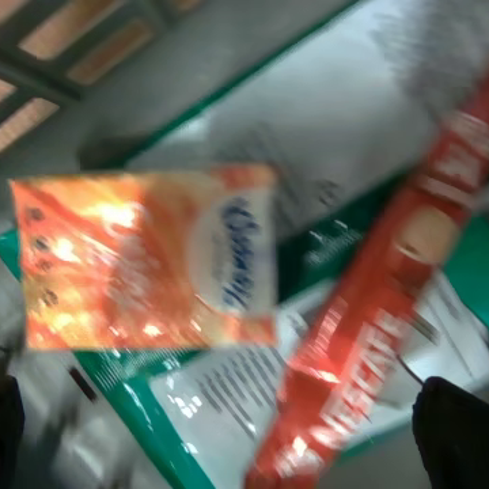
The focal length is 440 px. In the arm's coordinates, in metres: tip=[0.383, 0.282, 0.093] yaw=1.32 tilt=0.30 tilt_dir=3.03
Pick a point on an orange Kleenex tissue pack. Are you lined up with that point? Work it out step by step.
Orange Kleenex tissue pack: pixel (148, 265)
Spot straight below the gripper: (214, 344)
Gap right in the image ≈ -0.019 m
Gap up in the image ≈ 0.022 m
Image right, in the arm's axes = (cos(yaw), sin(yaw)) = (cos(1.32), sin(1.32)) = (0.248, 0.969)
Image up, in the arm's axes = (-sin(yaw), cos(yaw)) = (-0.969, 0.248)
Move = gap right · image right + gap up · image up = -0.019 · (0.248, 0.969) + 0.022 · (-0.969, 0.248) = (-0.026, -0.013) m
Target = tip + move = (0.383, 0.282) + (-0.026, -0.013) = (0.357, 0.269) m
Distance to move = √((-0.026)² + (-0.013)²) = 0.029 m
Lined up (within 0.02 m)? 0.029 ≥ 0.02, so no
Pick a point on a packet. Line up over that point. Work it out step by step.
Packet: pixel (341, 361)
Spot straight below the gripper: (214, 344)
Gap right in the image ≈ 0.040 m
Gap up in the image ≈ -0.010 m
Image right, in the arm's axes = (cos(yaw), sin(yaw)) = (cos(1.32), sin(1.32)) = (0.248, 0.969)
Image up, in the arm's axes = (-sin(yaw), cos(yaw)) = (-0.969, 0.248)
Move = gap right · image right + gap up · image up = 0.040 · (0.248, 0.969) + (-0.010) · (-0.969, 0.248) = (0.020, 0.036) m
Target = tip + move = (0.383, 0.282) + (0.020, 0.036) = (0.403, 0.318) m
Distance to move = √(0.020² + 0.036²) = 0.041 m
Lined up already (within 0.02 m)? 0.041 ≥ 0.02, so no
